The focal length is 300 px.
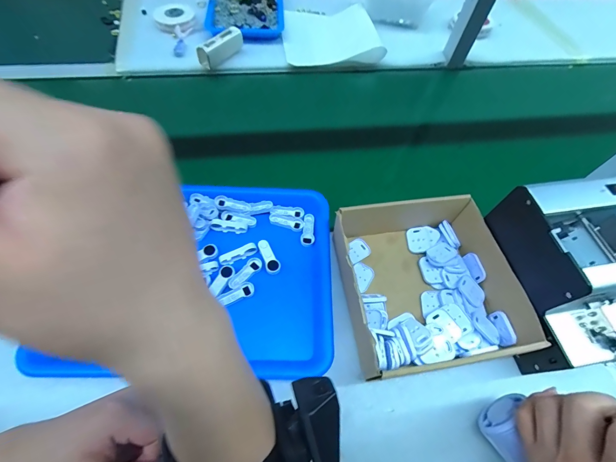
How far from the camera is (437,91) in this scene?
2.338ft

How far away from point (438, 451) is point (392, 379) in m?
0.08

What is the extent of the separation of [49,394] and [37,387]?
0.01m

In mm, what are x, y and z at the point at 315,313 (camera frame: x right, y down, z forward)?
(9, 102, 366)

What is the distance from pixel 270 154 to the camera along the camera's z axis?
0.52 meters

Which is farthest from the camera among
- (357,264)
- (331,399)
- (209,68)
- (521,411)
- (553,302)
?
(209,68)

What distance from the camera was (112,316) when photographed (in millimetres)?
98

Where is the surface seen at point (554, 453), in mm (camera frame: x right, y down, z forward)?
(192, 174, 231)

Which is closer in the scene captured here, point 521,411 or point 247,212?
point 521,411

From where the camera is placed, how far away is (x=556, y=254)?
0.29 meters

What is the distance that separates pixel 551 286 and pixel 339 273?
0.757 ft

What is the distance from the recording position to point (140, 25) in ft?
2.25

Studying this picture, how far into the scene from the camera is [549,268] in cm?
30.2

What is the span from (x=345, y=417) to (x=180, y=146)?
467 mm

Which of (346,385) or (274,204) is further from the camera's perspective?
(274,204)

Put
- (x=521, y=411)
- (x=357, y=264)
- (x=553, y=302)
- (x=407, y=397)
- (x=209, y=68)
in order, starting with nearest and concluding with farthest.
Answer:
(x=521, y=411) → (x=553, y=302) → (x=407, y=397) → (x=357, y=264) → (x=209, y=68)

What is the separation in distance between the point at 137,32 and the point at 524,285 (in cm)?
89.6

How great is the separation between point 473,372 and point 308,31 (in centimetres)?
72.6

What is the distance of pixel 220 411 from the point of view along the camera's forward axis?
0.14m

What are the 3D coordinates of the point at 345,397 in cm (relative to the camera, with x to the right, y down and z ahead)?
(4.2, 18.5, 33.0)

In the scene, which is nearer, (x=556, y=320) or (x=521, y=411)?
(x=521, y=411)

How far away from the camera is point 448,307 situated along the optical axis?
36.9 cm

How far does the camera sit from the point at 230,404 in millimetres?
146
